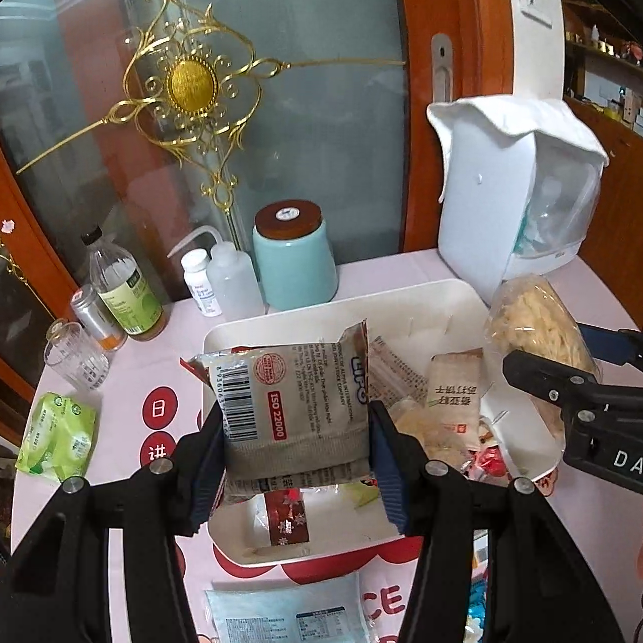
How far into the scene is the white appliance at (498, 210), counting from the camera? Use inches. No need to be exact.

11 in or so.

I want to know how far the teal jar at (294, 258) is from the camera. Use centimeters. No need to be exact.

I'd say 37 cm.

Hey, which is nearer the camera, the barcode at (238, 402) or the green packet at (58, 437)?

Pretty sure it's the barcode.

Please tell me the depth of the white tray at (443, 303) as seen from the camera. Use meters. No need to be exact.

Its depth is about 0.36 m.

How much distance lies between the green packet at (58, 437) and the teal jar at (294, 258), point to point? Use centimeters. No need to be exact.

The distance is about 40 cm.

